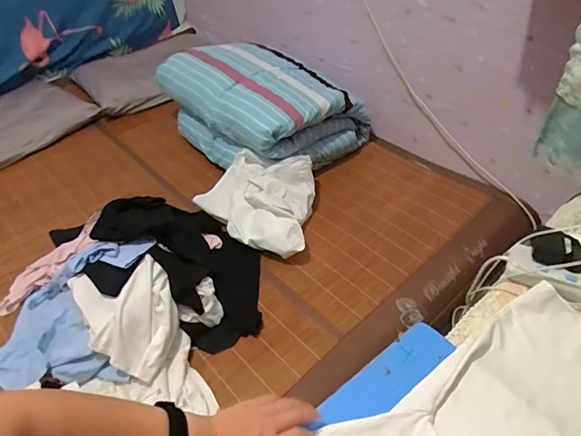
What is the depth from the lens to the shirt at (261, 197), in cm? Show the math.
Opposite edges: (192, 201), (314, 201)
True span across the line of sight ≈ 36.7 cm
Span in the image = 314 - 192 = 122 px
Focal length ≈ 410 px
Distance = focal length × true span / span in the image = 410 × 36.7 / 122 = 123.3 cm
